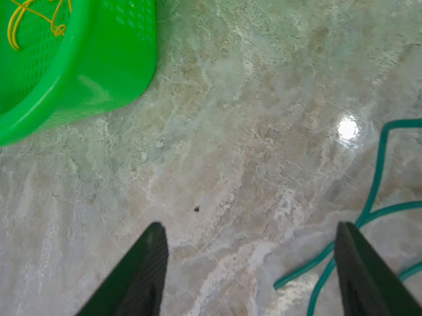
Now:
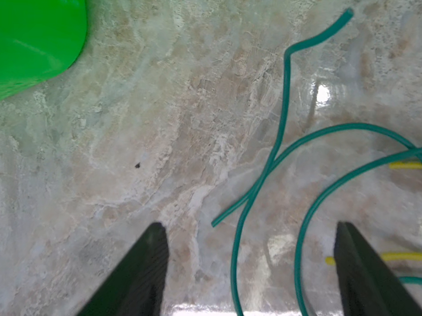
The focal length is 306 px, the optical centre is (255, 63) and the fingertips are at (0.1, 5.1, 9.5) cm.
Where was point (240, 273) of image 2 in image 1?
out of view
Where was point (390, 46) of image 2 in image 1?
out of view
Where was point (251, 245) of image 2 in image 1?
out of view
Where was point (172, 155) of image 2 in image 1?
[234, 203]
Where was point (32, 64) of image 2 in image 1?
[107, 96]
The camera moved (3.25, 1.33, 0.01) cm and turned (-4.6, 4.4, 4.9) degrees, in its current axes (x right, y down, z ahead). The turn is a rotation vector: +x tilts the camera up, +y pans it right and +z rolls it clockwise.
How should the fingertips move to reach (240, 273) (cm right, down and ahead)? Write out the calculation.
Same point in image 1: out of view, so can't triangulate
Depth ≈ 17.6 cm
Right of the camera ≈ -0.8 cm
Down from the camera ≈ 11.3 cm
Offset = (right, down, depth) − fingertips = (-0.8, 11.3, 17.6) − (0.1, 5.1, 9.5) = (-0.9, 6.2, 8.1) cm
Between the fingers? no
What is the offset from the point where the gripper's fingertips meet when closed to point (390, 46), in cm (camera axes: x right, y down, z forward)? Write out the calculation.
Same point in image 1: out of view, so can't triangulate
Depth ≈ 16.8 cm
Right of the camera = (x − centre x) × depth / focal length = (390 − 255) × 16.8 / 306 = 7.4 cm
Down from the camera = (y − centre y) × depth / focal length = (46 − 63) × 16.8 / 306 = -0.9 cm
Offset = (right, down, depth) − fingertips = (7.4, -0.9, 16.8) − (0.1, 5.1, 9.5) = (7.3, -6.0, 7.3) cm
Between the fingers? no
